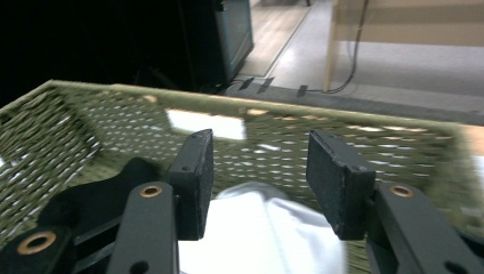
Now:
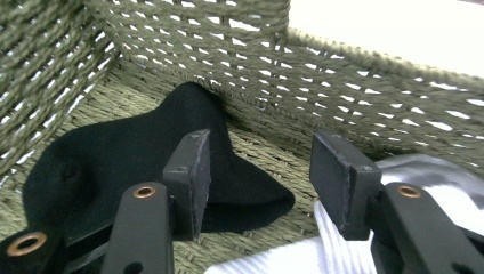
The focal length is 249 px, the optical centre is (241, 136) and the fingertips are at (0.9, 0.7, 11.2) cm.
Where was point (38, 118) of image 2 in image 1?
[47, 186]
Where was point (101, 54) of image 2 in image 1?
[89, 148]
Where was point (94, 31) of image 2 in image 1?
[87, 136]
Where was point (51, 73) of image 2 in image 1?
[60, 159]
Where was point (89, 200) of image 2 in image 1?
[73, 226]
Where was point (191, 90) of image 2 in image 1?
[136, 161]
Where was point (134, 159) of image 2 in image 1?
[105, 202]
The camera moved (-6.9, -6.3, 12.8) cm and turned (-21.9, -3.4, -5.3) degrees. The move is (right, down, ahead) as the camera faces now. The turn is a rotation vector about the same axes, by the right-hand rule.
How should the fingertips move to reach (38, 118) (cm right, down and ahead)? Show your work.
In image 1: (47, 186)
Lens distortion: small
With the camera's turn undone = (47, 186) rotated by (21.9, 3.4, 5.3) degrees = (69, 73)
Shift in y = 73 - 118 = -45 px
Pixels from centre = 73 - 136 = -63 px
Depth = (focal length · move down - pixels from centre · move ahead) / shift = (249 · (-6.3) - (-63) · 12.8) / (-45) = (-1568.7 - (-806.4)) / (-45) = -762.3 / (-45) = 16.9 cm
Right of the camera ≈ -13.9 cm
Down from the camera ≈ -1.3 cm
From the fingertips = (right, down, depth) - fingertips = (-13.9, -1.3, 16.9) - (0.9, 0.7, 11.2) = (-14.8, -2.0, 5.7) cm
If I closed now, would that point be between the fingertips? no
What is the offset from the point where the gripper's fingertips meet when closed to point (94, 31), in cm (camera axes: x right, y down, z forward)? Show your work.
In image 1: (87, 136)
Lens distortion: small
With the camera's turn undone = (87, 136) rotated by (21.9, 3.4, 5.3) degrees = (100, 23)
Shift in y = 23 - 31 = -8 px, too small to triangulate
Depth by eye ≈ 17.6 cm
Right of the camera = (x - centre x) · depth / focal length = (94 - 241) · 17.6 / 249 = -10.4 cm
Down from the camera = (y - centre y) · depth / focal length = (31 - 136) · 17.6 / 249 = -7.4 cm
From the fingertips = (right, down, depth) - fingertips = (-10.4, -7.4, 17.6) - (0.9, 0.7, 11.2) = (-11.3, -8.1, 6.4) cm
If I closed now, would that point be between the fingertips? no
